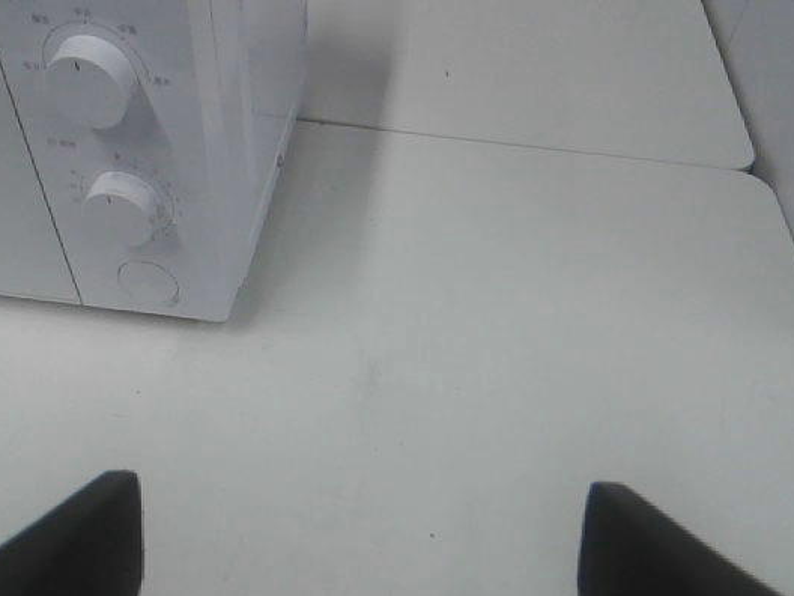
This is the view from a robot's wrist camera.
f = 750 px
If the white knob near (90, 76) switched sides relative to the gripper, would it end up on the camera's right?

yes

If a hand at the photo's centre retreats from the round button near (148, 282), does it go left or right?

right

